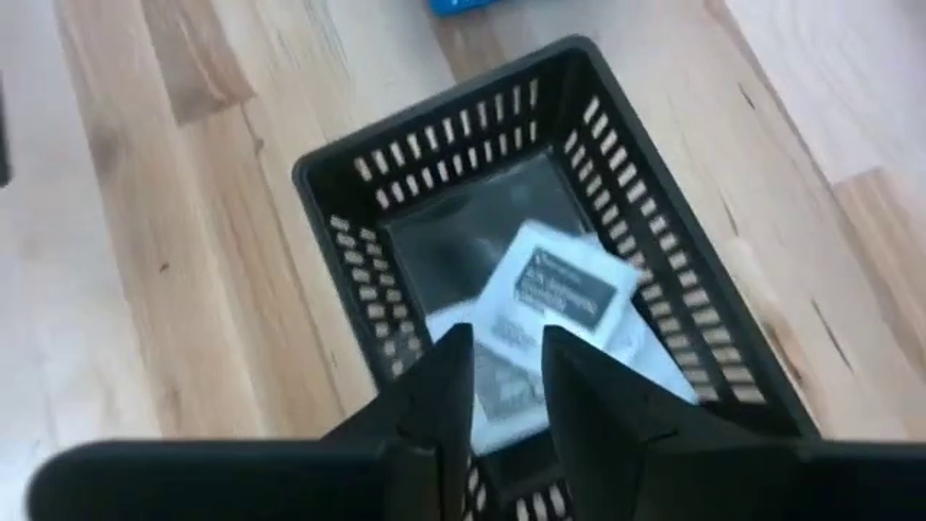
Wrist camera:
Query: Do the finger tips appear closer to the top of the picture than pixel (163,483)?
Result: yep
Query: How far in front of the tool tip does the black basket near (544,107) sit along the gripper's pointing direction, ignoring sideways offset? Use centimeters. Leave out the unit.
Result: 9.1
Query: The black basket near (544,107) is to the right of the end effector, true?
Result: yep
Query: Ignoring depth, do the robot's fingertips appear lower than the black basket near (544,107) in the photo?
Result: yep
